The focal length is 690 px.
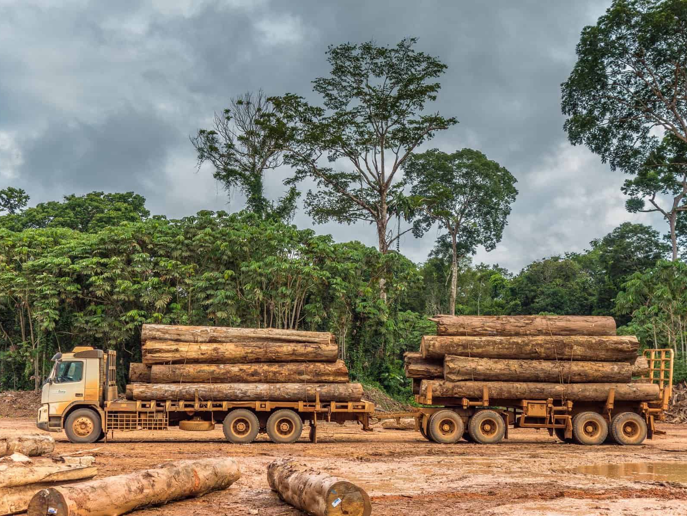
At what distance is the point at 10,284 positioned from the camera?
91.6 ft

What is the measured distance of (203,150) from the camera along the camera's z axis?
36323 millimetres

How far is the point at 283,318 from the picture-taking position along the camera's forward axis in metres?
29.1

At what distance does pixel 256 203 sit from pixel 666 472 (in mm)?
25628

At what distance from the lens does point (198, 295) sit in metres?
27.6

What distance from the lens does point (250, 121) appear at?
36321mm

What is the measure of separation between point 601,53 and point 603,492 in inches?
1247

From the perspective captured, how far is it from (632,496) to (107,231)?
23.3 m

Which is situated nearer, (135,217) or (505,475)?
(505,475)

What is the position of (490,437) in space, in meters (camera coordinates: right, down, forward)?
(3.94, 4.80, 18.42)

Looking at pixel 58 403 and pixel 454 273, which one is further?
pixel 454 273

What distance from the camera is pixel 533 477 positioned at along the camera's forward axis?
11.7m

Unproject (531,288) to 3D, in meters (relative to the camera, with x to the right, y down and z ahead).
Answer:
(13.93, 2.27, 50.78)

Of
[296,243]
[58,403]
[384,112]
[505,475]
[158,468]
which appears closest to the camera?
[158,468]

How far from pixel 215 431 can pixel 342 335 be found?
28.2 feet

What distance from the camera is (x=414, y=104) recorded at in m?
36.1

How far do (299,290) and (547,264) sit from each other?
31657 millimetres

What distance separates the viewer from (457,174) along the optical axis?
47.5 meters

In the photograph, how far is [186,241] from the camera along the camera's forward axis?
28.1 metres

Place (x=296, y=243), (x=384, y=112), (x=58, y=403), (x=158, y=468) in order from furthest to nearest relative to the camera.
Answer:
(x=384, y=112)
(x=296, y=243)
(x=58, y=403)
(x=158, y=468)

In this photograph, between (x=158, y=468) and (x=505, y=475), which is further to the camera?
(x=505, y=475)

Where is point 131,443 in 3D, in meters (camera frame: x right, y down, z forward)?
(-5.52, 4.83, 18.05)

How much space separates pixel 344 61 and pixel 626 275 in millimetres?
25051
